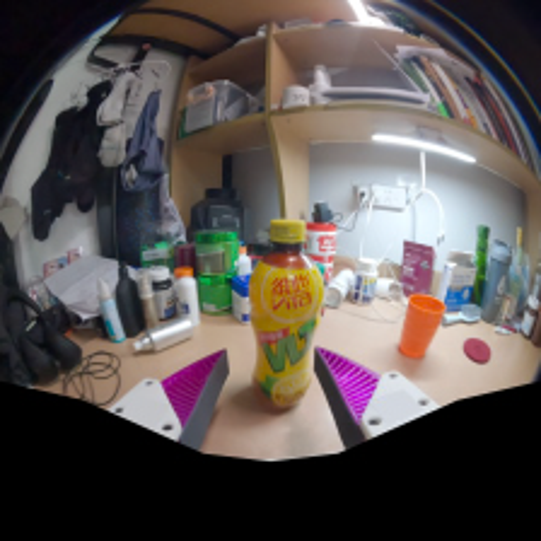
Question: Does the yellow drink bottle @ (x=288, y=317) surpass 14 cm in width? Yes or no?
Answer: No

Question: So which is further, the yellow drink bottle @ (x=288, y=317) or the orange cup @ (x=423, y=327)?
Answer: The orange cup

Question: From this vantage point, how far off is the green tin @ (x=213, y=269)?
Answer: 414 mm

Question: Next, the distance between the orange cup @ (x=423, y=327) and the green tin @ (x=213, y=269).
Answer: 400 mm

